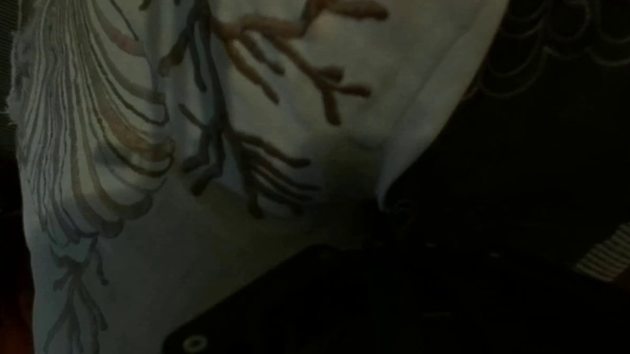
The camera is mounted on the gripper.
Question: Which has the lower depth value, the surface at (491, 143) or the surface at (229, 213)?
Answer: The surface at (491, 143) is nearer the lens.

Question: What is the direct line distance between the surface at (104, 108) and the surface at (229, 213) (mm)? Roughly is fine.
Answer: Roughly 81 mm in a straight line.

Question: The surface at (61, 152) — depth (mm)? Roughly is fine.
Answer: About 191 mm from the camera.

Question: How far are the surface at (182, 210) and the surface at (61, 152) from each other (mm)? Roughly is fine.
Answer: My estimate is 85 mm.

